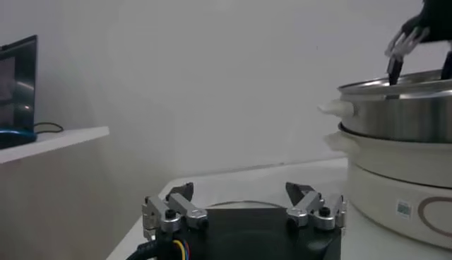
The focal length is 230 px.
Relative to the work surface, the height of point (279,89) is 23 cm.
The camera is 25 cm above the work surface.
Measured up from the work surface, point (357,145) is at 13 cm.
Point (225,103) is 21 cm above the work surface.
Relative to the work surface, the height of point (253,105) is 19 cm.
